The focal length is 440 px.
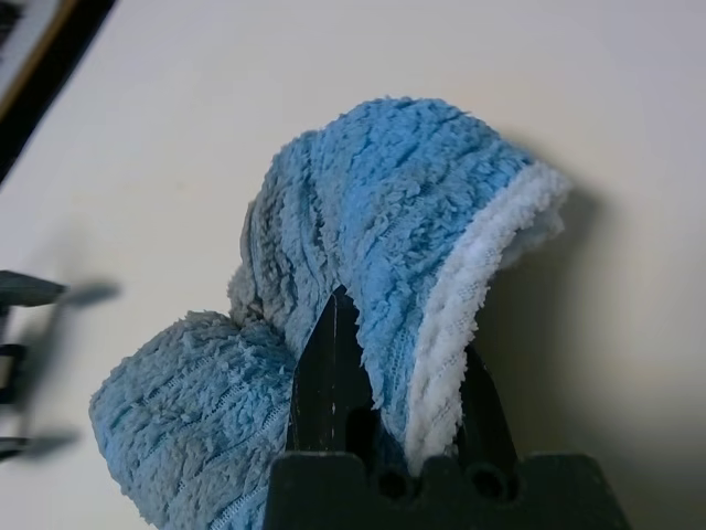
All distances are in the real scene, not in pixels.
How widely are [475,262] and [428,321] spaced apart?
1.5 cm

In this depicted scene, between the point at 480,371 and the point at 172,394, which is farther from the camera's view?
the point at 172,394

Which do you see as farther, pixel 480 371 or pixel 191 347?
pixel 191 347

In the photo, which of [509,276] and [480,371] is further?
[509,276]

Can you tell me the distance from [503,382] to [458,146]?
7.0cm

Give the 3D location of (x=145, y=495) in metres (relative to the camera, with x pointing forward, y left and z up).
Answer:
(0.112, 0.053, -0.060)

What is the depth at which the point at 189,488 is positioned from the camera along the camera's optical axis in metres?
0.105

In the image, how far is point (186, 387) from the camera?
0.405ft

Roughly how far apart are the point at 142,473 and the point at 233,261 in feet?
0.372

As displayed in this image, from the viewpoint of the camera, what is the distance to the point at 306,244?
0.423 ft

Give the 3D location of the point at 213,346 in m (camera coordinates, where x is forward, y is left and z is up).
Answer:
(0.131, 0.040, -0.025)

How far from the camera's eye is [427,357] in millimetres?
79

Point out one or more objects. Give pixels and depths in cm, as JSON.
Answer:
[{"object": "rag", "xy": [381, 203], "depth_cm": 9.6}]

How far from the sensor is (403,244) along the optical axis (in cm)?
8.9

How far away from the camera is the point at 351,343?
9.2 centimetres

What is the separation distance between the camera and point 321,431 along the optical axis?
0.258 feet

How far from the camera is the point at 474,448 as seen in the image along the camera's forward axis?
75mm
